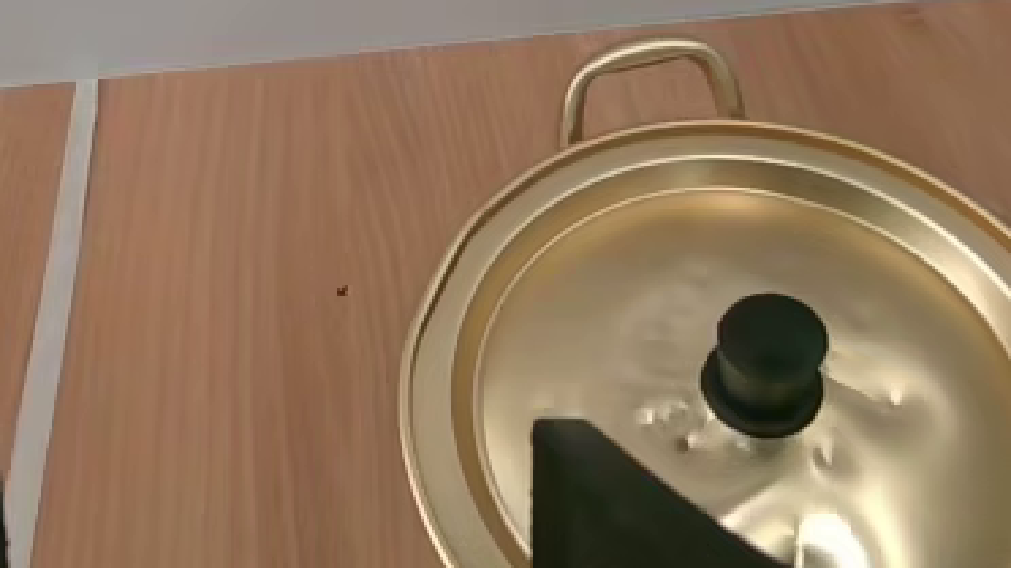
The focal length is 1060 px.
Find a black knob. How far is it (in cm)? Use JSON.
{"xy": [773, 343], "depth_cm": 22.9}
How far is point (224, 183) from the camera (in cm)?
40.3
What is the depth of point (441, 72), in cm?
42.5
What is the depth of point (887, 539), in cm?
22.8
